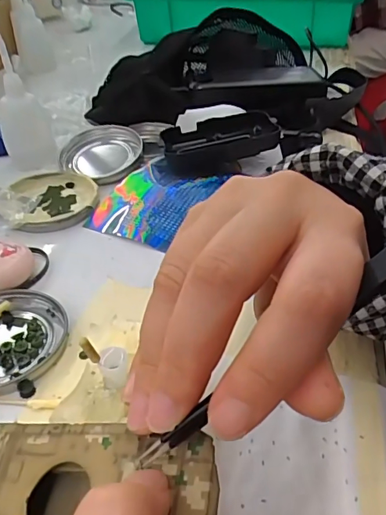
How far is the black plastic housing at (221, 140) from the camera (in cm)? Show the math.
Opposite edges: (163, 155), (281, 134)
Actual span ≈ 11.4 cm
Span in pixels = √((281 − 163)² + (155 − 134)²) = 120 px
Focal length ≈ 470 px
Depth = focal length × actual span ÷ span in pixels = 470 × 11.4 ÷ 120 = 44.6 cm
